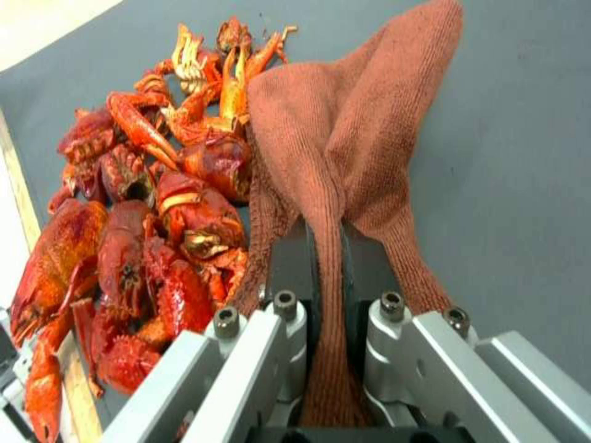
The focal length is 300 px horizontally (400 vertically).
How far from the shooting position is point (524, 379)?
0.213 feet

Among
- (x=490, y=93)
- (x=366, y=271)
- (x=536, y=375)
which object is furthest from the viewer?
(x=490, y=93)

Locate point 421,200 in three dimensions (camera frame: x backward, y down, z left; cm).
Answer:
(-15.7, -0.8, -6.6)

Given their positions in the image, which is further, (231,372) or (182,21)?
(182,21)

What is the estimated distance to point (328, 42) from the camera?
0.754ft

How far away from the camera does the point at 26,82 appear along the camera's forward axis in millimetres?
303

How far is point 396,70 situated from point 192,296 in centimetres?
11.8

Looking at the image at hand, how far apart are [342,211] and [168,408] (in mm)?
81

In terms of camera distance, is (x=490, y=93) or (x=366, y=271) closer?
(x=366, y=271)

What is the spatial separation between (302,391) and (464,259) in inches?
3.71

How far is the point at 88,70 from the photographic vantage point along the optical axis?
0.283 metres

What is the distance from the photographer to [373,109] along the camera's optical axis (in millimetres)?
135

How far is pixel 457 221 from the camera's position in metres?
0.148

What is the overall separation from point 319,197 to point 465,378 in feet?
0.232

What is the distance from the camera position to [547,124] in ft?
0.515

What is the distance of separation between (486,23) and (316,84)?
13.2cm

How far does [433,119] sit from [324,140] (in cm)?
8.4

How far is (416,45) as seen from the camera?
13.8 centimetres

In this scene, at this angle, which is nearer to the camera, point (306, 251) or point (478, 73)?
point (306, 251)

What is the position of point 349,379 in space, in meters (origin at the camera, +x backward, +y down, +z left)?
(-0.096, 0.038, -0.017)

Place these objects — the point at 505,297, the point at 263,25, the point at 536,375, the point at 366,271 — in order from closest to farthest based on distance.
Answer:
1. the point at 536,375
2. the point at 366,271
3. the point at 505,297
4. the point at 263,25

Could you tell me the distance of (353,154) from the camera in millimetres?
132

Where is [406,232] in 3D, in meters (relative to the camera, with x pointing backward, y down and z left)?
(-0.130, 0.004, -0.048)
